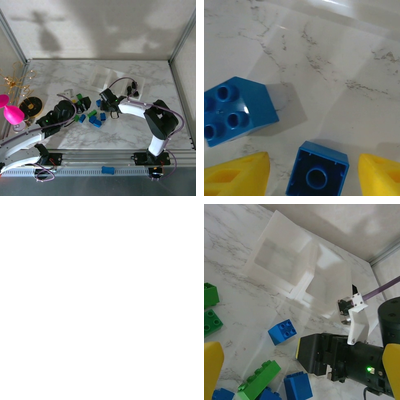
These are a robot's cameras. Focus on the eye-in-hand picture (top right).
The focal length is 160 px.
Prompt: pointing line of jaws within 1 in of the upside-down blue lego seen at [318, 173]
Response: Yes.

